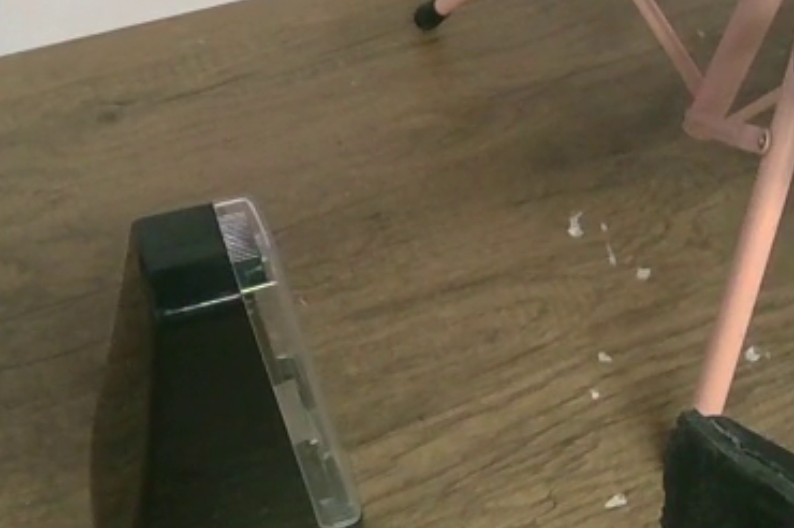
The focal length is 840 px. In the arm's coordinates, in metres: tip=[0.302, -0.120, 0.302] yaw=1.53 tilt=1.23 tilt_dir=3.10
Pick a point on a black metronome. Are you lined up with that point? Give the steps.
Black metronome: pixel (224, 488)
Going straight down, the gripper lands: below the picture
Error right in the picture ≈ -0.024 m
Error up in the picture ≈ 0.076 m
Picture right, in the arm's axes = (cos(yaw), sin(yaw)) = (cos(1.53), sin(1.53)) = (0.041, 0.999)
Picture up, in the arm's axes = (-sin(yaw), cos(yaw)) = (-0.999, 0.041)
Move = error right · picture right + error up · picture up = -0.024 · (0.041, 0.999) + 0.076 · (-0.999, 0.041) = (-0.077, -0.021) m
Goal = tip + move = (0.302, -0.120) + (-0.077, -0.021) = (0.225, -0.141) m
Length of the move = √((-0.077)² + (-0.021)²) = 0.080 m
Lined up (within 0.02 m)? 0.080 ≥ 0.02, so no
